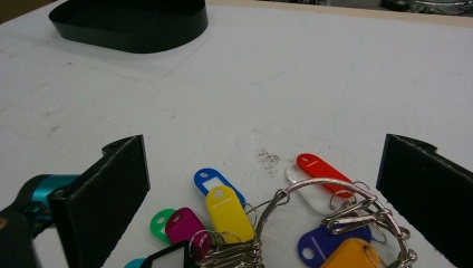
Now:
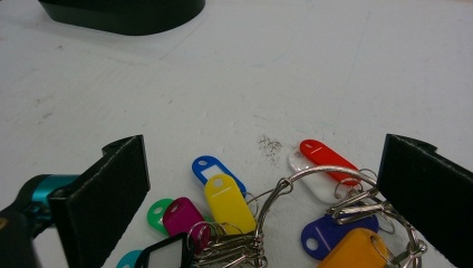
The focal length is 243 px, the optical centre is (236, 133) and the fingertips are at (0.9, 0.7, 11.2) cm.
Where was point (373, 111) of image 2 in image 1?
[366, 126]
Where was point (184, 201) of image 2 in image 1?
[186, 211]
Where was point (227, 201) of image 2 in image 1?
[227, 211]
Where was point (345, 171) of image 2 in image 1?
[339, 183]
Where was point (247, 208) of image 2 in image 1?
[246, 218]
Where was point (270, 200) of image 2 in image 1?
[268, 210]
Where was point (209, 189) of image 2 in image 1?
[210, 200]
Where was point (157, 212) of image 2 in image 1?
[160, 222]
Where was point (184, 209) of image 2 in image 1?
[186, 219]
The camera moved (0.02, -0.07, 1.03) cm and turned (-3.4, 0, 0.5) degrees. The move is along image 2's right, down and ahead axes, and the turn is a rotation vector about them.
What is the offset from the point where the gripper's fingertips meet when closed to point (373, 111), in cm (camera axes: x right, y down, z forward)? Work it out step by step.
Same point in image 1: (366, 126)
Lens distortion: small
With the camera's turn undone = (366, 126) rotated by (3.4, 0, -0.5) degrees = (366, 110)
Disparity in x = 366 - 373 = -7 px, too small to triangulate
Depth ~ 20.2 cm
Right of the camera = (x - centre x) * depth / focal length = (373 - 236) * 20.2 / 243 = 11.4 cm
Down from the camera = (y - centre y) * depth / focal length = (111 - 133) * 20.2 / 243 = -1.8 cm
From the fingertips = (right, down, depth) - fingertips = (11.4, -1.8, 20.2) - (0.9, 0.7, 11.2) = (10.5, -2.5, 9.0) cm
If I closed now, would that point be between the fingertips? no
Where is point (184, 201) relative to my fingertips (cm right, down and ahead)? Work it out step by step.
Same point in image 1: (186, 211)
Lens distortion: small
With the camera's turn undone = (186, 211) rotated by (3.4, 0, -0.5) degrees = (187, 196)
Disparity in y = 196 - 201 = -5 px, too small to triangulate
Depth ~ 15.2 cm
Right of the camera = (x - centre x) * depth / focal length = (184 - 236) * 15.2 / 243 = -3.3 cm
Down from the camera = (y - centre y) * depth / focal length = (201 - 133) * 15.2 / 243 = 4.3 cm
From the fingertips = (right, down, depth) - fingertips = (-3.3, 4.3, 15.2) - (0.9, 0.7, 11.2) = (-4.2, 3.6, 4.0) cm
If I closed now, would that point be between the fingertips? no
